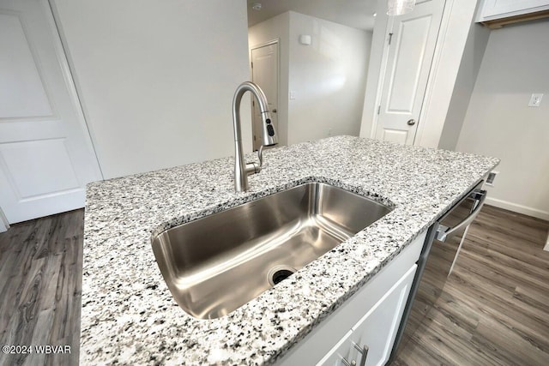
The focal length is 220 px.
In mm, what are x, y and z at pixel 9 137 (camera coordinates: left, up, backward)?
(2388, 410, -2023)

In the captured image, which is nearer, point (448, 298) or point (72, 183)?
point (448, 298)

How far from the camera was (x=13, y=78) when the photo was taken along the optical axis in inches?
76.8

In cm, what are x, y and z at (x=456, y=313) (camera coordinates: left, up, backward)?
(-110, -79, -135)

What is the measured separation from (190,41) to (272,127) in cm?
215

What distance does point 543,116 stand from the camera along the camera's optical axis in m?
2.12

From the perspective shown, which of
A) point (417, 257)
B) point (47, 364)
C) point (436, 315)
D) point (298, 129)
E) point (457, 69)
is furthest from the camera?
point (298, 129)

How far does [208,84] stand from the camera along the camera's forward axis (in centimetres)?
240

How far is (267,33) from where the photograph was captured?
3.89 metres

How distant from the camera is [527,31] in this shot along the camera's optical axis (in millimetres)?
2062

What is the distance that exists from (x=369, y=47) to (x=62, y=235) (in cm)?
585

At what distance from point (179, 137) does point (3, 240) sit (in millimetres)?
1774

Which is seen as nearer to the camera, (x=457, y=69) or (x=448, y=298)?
(x=448, y=298)

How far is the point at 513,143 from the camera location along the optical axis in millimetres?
2314

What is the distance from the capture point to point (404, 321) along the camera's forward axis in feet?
3.06

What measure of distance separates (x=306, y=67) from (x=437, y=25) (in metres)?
2.03

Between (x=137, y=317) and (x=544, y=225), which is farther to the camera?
(x=544, y=225)

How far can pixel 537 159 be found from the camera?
2.22 meters

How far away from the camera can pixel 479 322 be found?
1302 mm

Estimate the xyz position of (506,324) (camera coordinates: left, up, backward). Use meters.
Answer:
(-1.33, -0.81, -1.29)

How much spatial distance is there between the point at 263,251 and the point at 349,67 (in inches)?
186

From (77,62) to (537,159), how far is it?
426cm

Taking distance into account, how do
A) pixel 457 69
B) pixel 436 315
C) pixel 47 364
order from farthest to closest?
pixel 457 69
pixel 436 315
pixel 47 364
